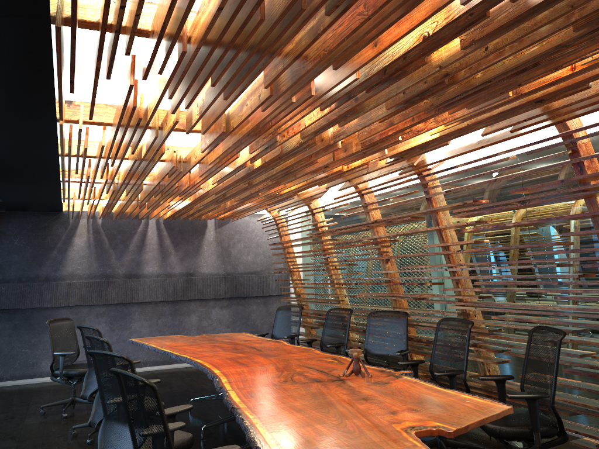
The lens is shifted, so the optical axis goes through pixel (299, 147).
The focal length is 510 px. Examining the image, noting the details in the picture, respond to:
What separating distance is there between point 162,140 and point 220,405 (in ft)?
14.4

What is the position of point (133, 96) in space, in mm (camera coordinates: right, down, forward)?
(-1173, -364, 3630)

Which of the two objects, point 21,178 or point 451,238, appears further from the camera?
point 21,178

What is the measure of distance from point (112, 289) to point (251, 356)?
5158mm

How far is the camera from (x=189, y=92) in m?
3.58

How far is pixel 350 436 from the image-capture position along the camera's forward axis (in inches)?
114

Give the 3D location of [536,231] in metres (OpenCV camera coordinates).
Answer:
(2.71, 0.96, 5.86)

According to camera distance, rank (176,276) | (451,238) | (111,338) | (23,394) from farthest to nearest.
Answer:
(176,276) → (111,338) → (23,394) → (451,238)

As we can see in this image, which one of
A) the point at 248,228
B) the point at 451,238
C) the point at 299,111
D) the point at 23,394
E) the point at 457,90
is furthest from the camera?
the point at 248,228

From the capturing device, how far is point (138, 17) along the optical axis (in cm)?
243

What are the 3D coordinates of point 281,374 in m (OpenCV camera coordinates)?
(-0.17, 2.11, 4.77)

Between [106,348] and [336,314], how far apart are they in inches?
139

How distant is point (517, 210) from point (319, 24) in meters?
4.50

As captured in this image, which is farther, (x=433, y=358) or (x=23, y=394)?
(x=23, y=394)

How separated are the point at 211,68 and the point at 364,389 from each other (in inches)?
109

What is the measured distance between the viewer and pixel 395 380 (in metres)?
4.32

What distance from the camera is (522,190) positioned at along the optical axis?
446 centimetres

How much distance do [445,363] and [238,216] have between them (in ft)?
21.1

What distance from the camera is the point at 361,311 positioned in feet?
24.2

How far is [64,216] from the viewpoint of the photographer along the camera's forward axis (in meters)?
10.0

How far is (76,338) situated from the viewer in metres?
7.56

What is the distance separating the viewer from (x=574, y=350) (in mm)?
4527

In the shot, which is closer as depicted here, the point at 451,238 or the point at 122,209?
the point at 451,238
